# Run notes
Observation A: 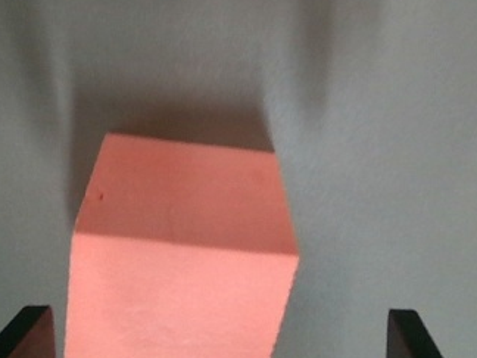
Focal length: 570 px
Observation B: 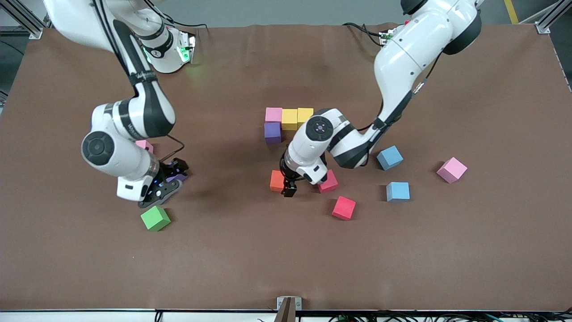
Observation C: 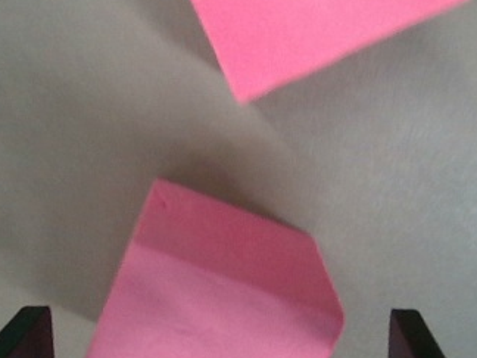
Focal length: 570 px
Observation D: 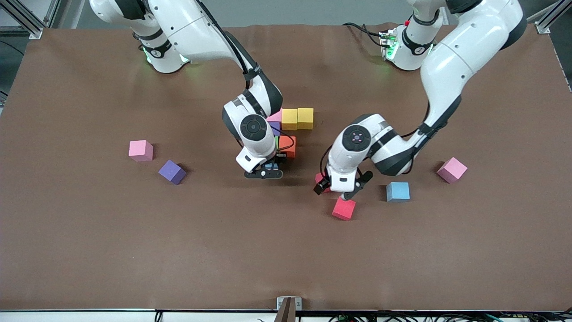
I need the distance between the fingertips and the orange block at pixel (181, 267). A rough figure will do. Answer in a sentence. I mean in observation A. From the end effector fingertips to the orange block at pixel (181, 267) it is 28 millimeters.
